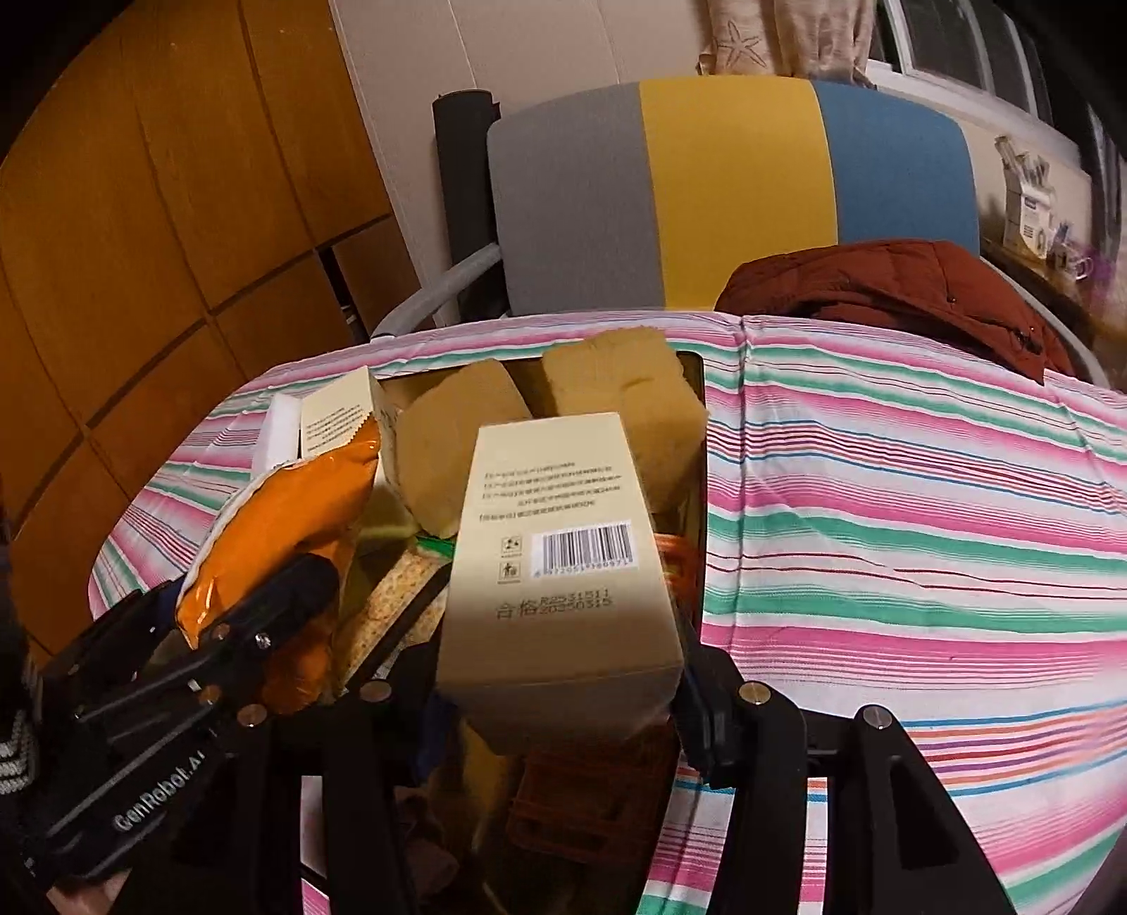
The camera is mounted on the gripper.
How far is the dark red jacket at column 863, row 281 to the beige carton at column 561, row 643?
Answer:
The distance is about 455mm.
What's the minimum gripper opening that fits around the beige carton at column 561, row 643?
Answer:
Around 48mm, I'd say.
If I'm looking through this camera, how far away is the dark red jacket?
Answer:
Looks like 319mm.
